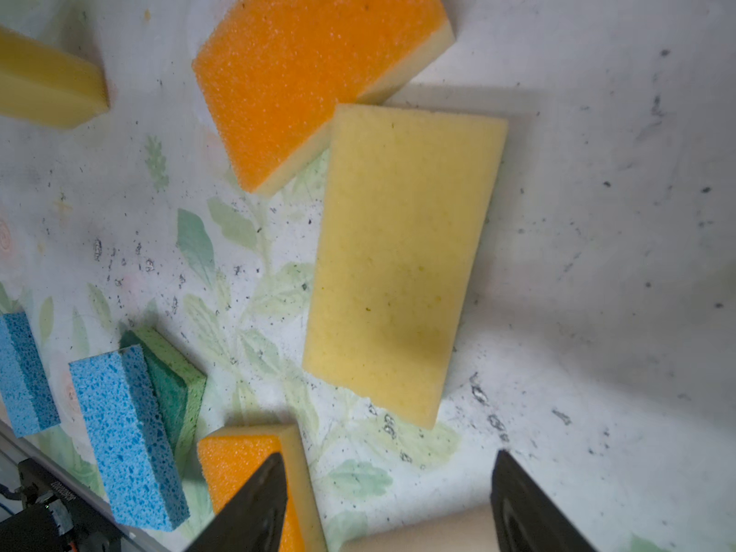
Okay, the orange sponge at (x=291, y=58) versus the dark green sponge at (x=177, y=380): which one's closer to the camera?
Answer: Pretty sure it's the orange sponge.
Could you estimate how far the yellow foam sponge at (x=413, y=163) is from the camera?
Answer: 11.8 cm, roughly.
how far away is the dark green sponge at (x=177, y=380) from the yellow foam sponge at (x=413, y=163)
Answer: Roughly 19.9 cm.
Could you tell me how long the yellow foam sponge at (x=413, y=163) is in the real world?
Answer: I'd say 11.4 cm.
